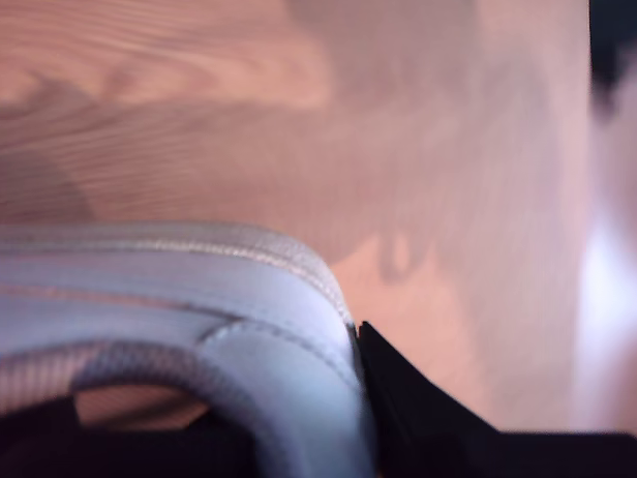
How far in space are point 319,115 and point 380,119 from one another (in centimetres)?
3.4

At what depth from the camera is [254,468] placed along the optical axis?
0.07 meters

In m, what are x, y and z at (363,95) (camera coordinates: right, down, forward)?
(0.024, -0.076, 0.250)

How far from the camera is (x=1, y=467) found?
54 millimetres

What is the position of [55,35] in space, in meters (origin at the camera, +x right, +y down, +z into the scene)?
(-0.118, -0.091, 0.214)

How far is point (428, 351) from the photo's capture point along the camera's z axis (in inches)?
11.05

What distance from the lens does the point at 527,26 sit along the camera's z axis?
0.27m

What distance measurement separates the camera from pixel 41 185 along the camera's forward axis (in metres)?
0.22

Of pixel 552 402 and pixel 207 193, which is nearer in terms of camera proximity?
pixel 207 193

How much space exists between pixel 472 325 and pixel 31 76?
264mm

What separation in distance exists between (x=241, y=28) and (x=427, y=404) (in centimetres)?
20.5

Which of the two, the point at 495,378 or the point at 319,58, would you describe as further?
the point at 495,378

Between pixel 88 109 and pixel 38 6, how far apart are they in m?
0.05

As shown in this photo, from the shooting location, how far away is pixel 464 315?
0.926 ft

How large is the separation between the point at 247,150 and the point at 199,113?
0.095ft

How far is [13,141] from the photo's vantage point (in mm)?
216

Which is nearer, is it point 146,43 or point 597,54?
point 146,43

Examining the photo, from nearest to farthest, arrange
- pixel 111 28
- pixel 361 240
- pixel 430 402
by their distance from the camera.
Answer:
pixel 430 402
pixel 111 28
pixel 361 240

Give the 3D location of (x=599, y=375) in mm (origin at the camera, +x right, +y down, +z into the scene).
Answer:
(185, 90, 308)

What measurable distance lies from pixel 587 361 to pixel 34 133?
34.1 cm

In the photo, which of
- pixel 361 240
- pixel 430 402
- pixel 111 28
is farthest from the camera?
pixel 361 240

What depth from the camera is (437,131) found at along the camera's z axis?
10.32 inches

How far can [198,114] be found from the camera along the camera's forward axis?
232 millimetres
